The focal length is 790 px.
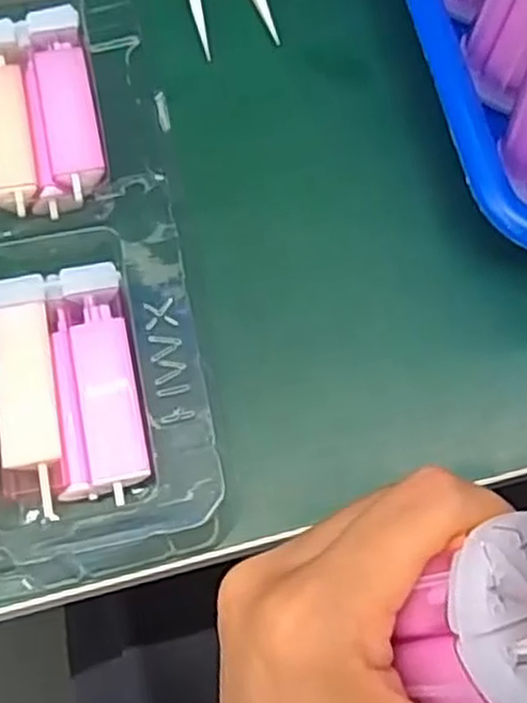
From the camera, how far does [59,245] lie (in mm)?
256

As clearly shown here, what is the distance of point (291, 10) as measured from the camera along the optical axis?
0.30 metres

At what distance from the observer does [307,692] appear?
156mm

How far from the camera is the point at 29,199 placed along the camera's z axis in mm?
257

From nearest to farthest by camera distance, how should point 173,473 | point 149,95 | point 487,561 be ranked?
point 487,561, point 173,473, point 149,95

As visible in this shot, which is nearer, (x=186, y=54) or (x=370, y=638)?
(x=370, y=638)

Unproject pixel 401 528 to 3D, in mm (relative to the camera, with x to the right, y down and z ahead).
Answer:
(29, 37, 166)

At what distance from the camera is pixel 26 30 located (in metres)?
0.27

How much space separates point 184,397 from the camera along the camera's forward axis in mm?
222

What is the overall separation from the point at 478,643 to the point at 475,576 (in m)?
0.01

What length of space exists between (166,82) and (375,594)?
198 mm

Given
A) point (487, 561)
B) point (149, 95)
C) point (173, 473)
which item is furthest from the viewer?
point (149, 95)

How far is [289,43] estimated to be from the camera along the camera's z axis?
11.45 inches

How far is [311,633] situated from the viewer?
15.7 cm

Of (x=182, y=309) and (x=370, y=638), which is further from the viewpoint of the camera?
(x=182, y=309)

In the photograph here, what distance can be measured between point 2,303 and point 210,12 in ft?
0.45

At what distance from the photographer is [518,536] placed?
157 mm

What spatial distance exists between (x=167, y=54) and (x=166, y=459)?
0.15m

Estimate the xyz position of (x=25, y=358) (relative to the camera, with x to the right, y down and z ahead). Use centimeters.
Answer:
(-7.0, 0.2, 23.4)

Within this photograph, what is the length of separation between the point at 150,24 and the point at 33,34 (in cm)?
4.2

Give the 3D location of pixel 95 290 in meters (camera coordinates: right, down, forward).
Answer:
(-0.051, -0.019, 0.243)

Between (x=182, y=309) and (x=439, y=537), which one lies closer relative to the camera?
(x=439, y=537)
